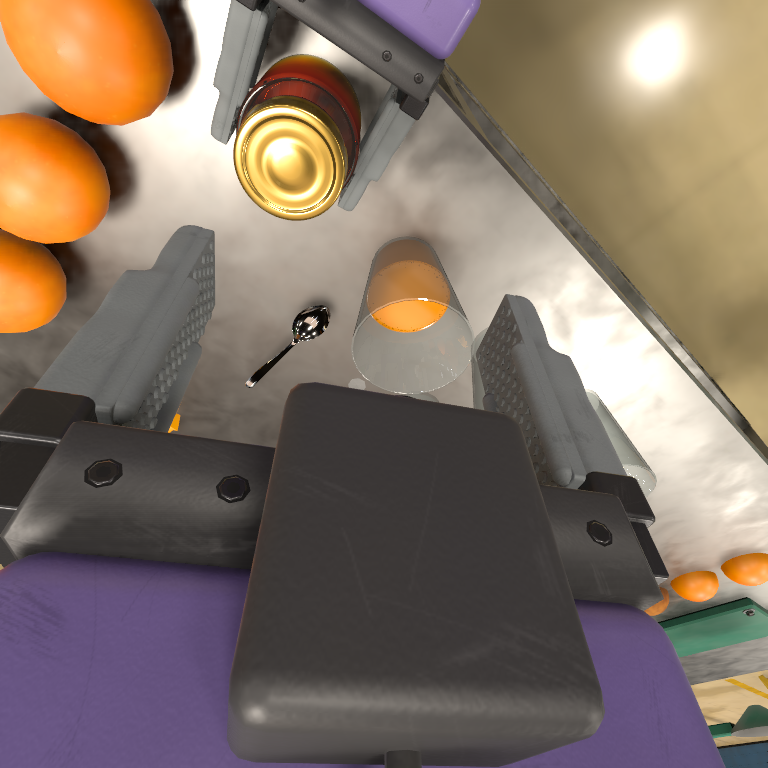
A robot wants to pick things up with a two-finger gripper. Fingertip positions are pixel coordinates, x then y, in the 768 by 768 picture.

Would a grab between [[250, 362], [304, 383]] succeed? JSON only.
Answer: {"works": false, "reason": "slips"}

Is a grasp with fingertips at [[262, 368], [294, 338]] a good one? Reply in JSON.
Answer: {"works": false, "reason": "too_narrow"}

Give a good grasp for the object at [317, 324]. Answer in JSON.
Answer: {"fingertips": [[277, 334], [301, 349]]}

